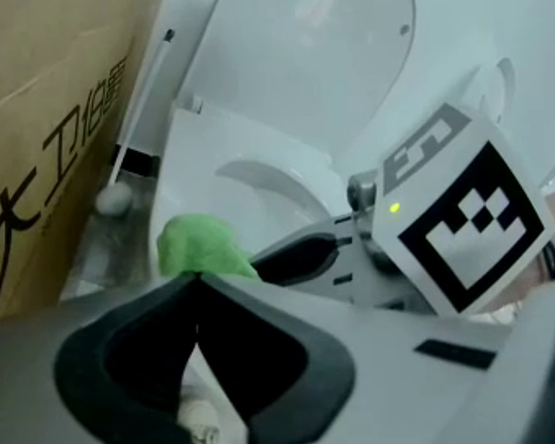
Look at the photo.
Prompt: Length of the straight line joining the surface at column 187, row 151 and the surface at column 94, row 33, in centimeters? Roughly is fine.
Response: 18

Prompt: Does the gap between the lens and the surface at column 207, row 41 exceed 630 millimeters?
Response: Nope

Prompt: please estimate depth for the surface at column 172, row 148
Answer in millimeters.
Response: 270

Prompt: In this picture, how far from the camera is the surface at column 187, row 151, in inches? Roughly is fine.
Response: 11

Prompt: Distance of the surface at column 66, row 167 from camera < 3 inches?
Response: Nope

